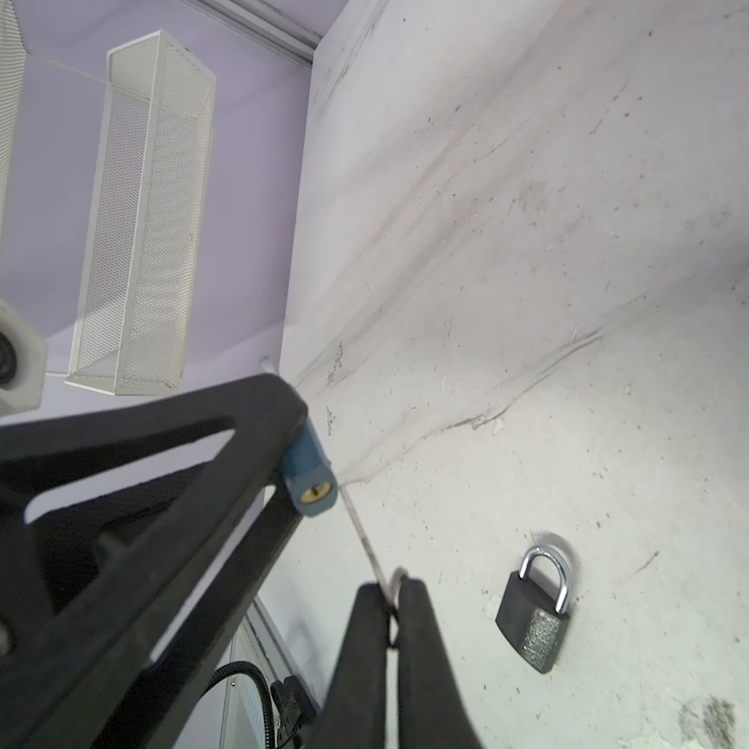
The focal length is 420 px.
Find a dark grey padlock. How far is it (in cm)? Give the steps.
Pixel: (534, 620)
Opposite edges: (520, 654), (556, 549)
Size in pixels = √((556 - 520)² + (654 - 549)²) = 111 px
Real size ≈ 5.2 cm
Distance = focal length · real size / size in pixels = 420 · 5.2 / 111 = 19.7 cm
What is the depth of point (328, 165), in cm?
50.4
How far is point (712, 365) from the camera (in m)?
0.162
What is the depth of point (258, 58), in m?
0.599
